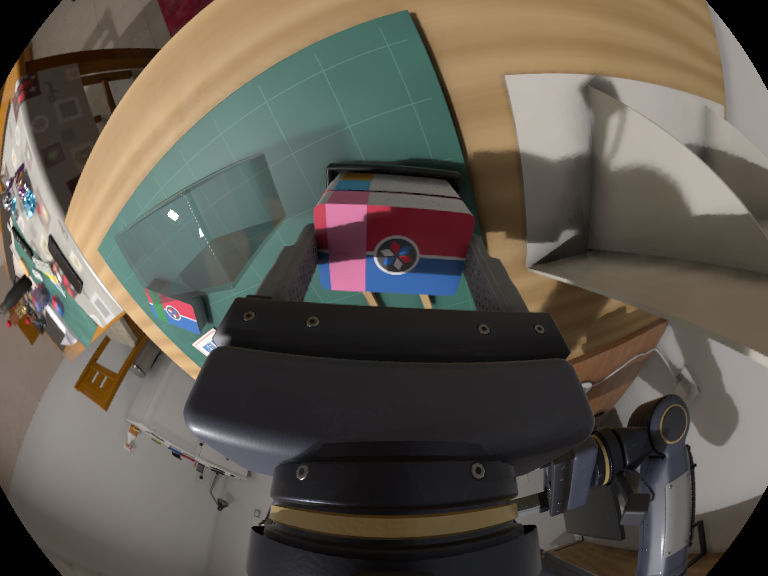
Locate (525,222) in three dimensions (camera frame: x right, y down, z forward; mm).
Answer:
(136, -63, 220)

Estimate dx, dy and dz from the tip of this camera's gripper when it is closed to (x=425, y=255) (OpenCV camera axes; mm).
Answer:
(19, 11, -13)

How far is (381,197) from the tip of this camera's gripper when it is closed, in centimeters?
3.0

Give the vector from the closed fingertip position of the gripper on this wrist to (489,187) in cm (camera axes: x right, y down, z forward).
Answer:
(8.7, -5.8, 4.1)

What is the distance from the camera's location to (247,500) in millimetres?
1822

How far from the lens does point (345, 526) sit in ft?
0.094

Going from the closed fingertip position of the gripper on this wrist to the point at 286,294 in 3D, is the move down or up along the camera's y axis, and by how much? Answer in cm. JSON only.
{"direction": "down", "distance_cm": 3.2}

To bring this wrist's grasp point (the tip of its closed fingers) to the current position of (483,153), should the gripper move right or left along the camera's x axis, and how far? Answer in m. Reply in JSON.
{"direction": "right", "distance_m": 0.077}

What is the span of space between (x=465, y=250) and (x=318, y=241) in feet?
0.279

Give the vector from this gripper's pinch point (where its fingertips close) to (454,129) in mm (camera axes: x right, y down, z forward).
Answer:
(48, -90, 5)

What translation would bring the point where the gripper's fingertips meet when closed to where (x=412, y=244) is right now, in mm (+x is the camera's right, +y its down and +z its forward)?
(11, 5, -17)

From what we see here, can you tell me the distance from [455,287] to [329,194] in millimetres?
97

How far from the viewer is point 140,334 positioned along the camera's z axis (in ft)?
3.533

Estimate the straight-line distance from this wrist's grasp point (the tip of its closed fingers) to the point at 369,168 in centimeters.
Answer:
6.1

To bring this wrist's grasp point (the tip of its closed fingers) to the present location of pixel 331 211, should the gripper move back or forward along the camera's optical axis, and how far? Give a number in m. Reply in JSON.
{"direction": "back", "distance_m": 0.029}

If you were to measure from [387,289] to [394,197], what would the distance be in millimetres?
57

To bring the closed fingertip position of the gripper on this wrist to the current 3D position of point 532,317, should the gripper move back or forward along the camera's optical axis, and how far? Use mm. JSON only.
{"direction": "back", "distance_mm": 83}

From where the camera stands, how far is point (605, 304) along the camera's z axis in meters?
0.286

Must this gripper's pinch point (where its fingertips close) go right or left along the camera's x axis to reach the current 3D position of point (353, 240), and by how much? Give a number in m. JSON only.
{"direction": "left", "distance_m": 0.022}

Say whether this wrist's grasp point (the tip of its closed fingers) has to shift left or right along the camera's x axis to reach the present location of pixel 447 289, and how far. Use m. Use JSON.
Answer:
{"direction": "right", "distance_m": 0.036}
